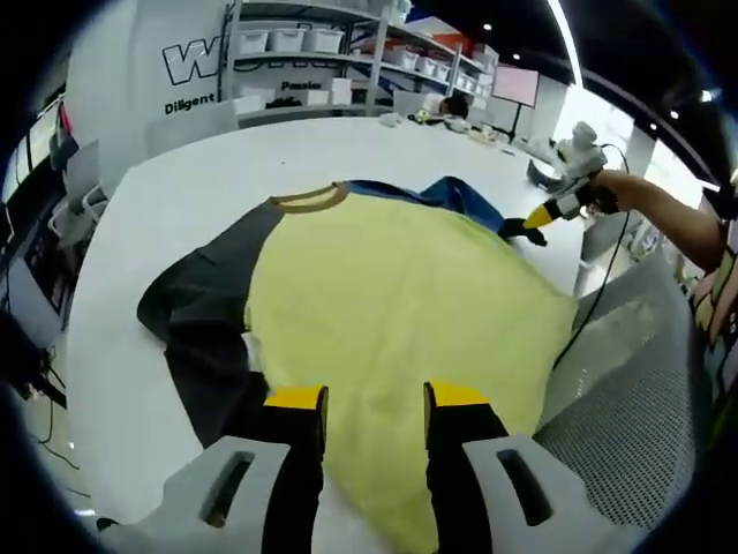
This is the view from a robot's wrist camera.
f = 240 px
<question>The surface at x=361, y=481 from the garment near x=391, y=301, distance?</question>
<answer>Around 16.2 centimeters.</answer>
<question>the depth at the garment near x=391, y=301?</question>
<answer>I'd say 23.5 centimeters.</answer>
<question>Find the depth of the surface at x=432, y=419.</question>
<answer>About 8.6 centimeters.</answer>
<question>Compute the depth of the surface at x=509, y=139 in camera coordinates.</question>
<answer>174.7 centimeters or so.</answer>
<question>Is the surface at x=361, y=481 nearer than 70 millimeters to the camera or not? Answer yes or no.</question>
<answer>No</answer>
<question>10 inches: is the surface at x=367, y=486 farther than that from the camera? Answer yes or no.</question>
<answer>No</answer>
